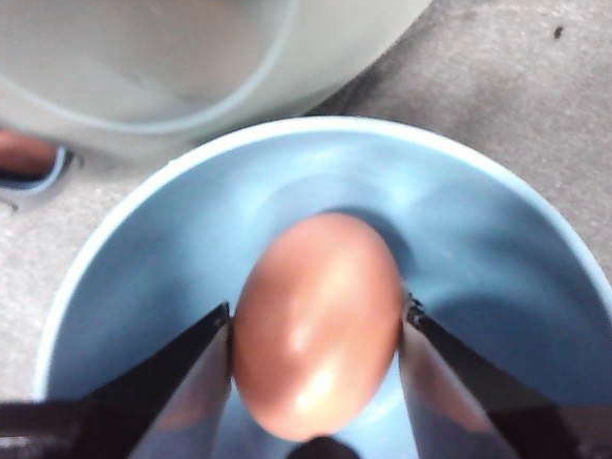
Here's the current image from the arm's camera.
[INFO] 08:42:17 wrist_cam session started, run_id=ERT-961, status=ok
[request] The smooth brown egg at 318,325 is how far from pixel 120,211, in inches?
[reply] Around 1.9 inches
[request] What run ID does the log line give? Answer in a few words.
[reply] ERT-961
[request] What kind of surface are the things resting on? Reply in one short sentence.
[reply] They are on a grey, slightly mottled surface.
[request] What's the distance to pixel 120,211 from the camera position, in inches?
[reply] Around 3.7 inches
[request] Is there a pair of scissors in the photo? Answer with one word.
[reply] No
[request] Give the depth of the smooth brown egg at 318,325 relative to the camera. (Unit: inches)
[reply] Around 4.2 inches
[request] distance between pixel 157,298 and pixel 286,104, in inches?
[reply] Around 2.6 inches
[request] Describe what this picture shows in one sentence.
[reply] A gripper's two fingers are on either side of a brown egg over a light blue bowl, with a pale, translucent container nearby.
